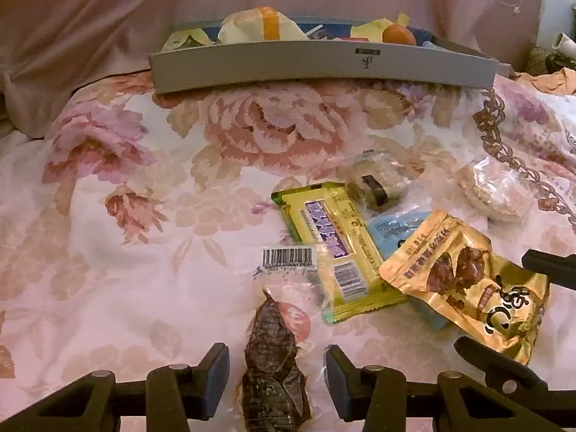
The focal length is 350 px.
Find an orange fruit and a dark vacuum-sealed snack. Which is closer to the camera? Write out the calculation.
Orange fruit: pixel (398, 35), depth: about 27.6 cm
Dark vacuum-sealed snack: pixel (275, 383), depth: about 13.7 cm
Depths: 13.7 < 27.6
Closer: dark vacuum-sealed snack
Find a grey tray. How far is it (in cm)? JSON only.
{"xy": [320, 68], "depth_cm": 26.5}
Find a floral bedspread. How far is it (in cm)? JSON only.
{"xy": [93, 207], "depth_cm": 23.4}
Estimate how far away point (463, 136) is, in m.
0.343
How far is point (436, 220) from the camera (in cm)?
20.5
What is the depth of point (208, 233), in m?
0.245
